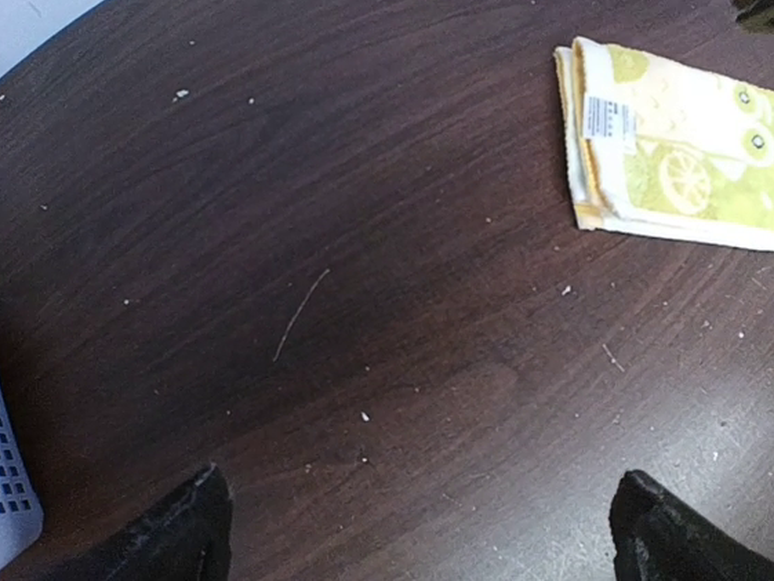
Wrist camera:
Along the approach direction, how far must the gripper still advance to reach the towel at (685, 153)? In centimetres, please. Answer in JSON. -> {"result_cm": 19}
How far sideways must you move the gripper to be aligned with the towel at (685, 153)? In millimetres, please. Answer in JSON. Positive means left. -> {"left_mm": -161}
